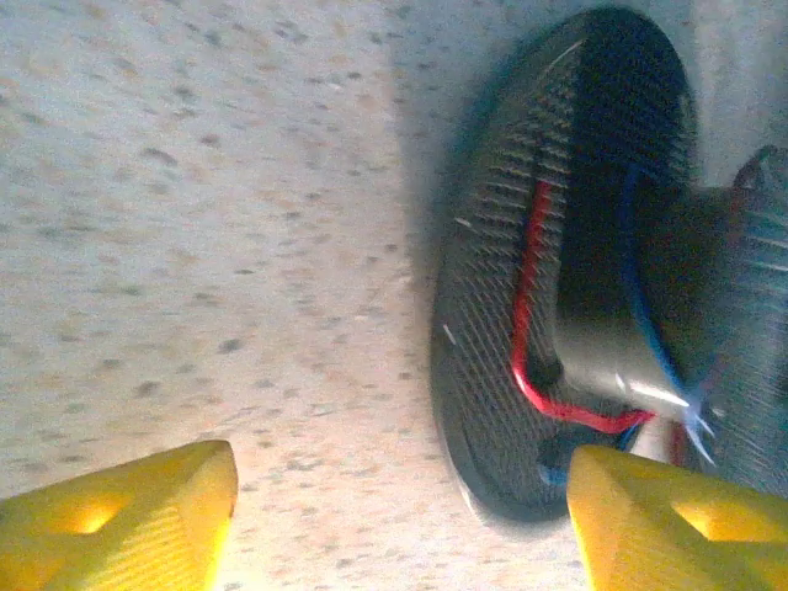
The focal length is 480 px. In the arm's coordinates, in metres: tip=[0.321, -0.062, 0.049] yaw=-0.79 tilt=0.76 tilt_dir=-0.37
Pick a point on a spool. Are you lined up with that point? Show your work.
Spool: pixel (486, 369)
Spot straight below the gripper: (302, 407)
Offset right in the picture ≈ 0.059 m
Offset up in the picture ≈ 0.001 m
Picture right, in the arm's axes = (cos(yaw), sin(yaw)) = (cos(-0.79), sin(-0.79)) = (0.704, -0.710)
Picture up, in the arm's axes = (-sin(yaw), cos(yaw)) = (0.710, 0.704)
Move = offset right × picture right + offset up × picture up = 0.059 × (0.704, -0.710) + 0.001 × (0.710, 0.704) = (0.042, -0.041) m
Target = tip + move = (0.321, -0.062) + (0.042, -0.041) = (0.363, -0.103) m
Distance to move = √(0.042² + (-0.041)²) = 0.059 m
Lined up (within 0.02 m)? 0.059 ≥ 0.02, so no
